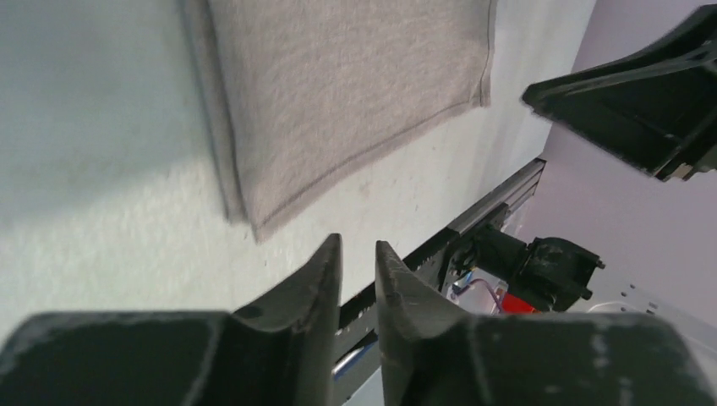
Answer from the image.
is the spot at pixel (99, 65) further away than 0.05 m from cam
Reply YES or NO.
YES.

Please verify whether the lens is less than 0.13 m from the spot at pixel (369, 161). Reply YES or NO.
NO.

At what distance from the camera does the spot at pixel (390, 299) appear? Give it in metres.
0.086

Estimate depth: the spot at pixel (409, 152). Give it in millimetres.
292

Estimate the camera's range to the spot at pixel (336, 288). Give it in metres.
0.103

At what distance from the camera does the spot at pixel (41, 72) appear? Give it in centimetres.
10.4

